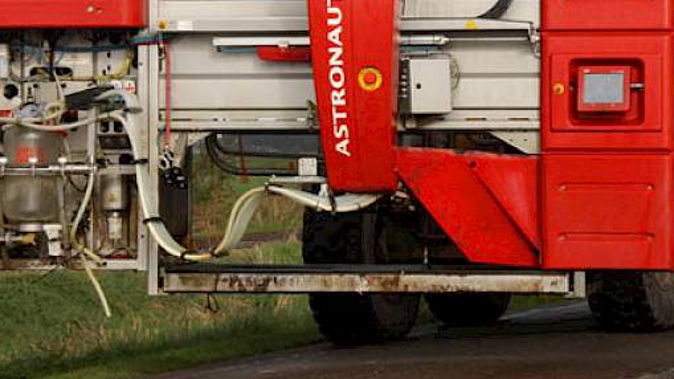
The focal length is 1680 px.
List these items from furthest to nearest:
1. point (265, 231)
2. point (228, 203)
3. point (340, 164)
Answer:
point (265, 231)
point (228, 203)
point (340, 164)

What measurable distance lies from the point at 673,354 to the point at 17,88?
15.0ft

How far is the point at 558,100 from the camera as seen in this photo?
1002cm

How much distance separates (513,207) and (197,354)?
118 inches

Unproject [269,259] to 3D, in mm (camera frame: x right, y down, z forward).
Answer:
(-761, 785, 19124)

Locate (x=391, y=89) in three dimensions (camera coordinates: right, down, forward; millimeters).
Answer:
(317, -585, 9811)

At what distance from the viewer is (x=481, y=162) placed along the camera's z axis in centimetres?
1011

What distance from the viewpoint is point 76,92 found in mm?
10509

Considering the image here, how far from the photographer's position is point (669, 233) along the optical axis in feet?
32.7

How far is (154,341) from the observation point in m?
13.3

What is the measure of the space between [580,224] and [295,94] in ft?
6.25

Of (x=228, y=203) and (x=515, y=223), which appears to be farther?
(x=228, y=203)

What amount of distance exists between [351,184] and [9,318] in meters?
8.94

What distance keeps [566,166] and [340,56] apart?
4.97 ft

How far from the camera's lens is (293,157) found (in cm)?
1077

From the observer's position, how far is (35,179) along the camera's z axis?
414 inches

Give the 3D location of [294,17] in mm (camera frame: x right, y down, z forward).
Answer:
(-257, -1040, 10185)

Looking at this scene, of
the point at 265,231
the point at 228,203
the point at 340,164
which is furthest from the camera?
the point at 265,231

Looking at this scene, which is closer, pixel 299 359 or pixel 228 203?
pixel 299 359

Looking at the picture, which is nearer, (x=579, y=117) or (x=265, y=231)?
(x=579, y=117)

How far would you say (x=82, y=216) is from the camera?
1051cm

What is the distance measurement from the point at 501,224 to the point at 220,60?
79.0 inches

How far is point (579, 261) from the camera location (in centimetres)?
1005
